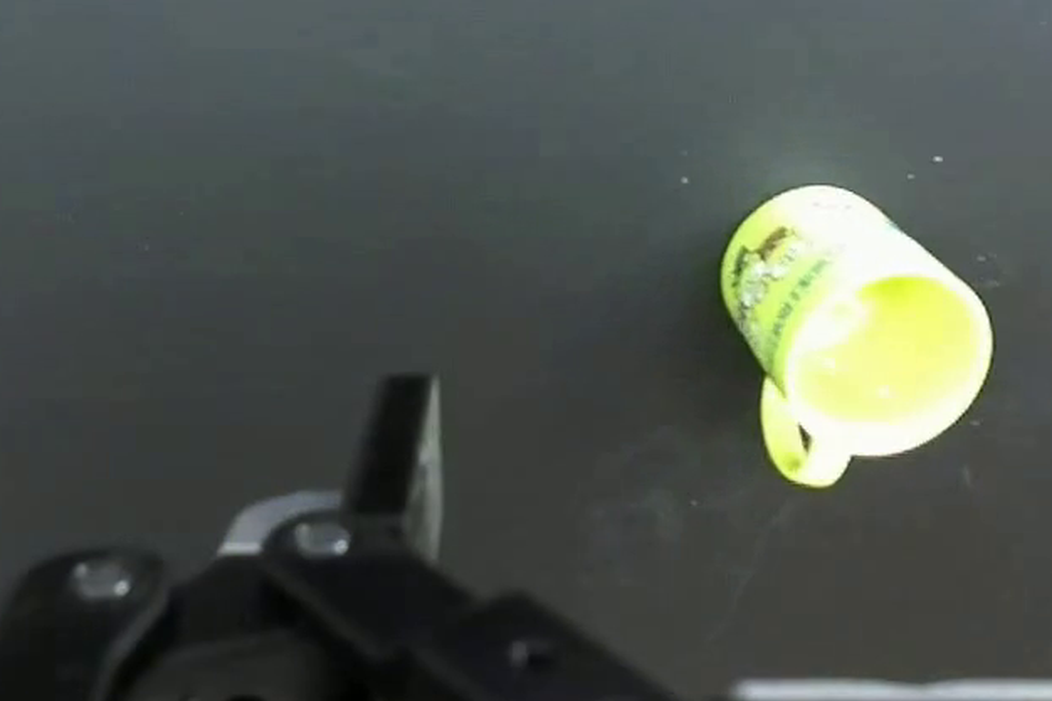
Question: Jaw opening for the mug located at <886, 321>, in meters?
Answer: Around 0.086 m across.

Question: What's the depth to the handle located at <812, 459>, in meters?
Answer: Somewhere near 0.544 m.

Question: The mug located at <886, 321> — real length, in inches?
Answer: 5.0 in or so.

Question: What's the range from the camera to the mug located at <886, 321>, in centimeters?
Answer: It's about 53.0 cm away.

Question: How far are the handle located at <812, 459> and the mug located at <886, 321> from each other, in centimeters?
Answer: They're about 6.9 cm apart.

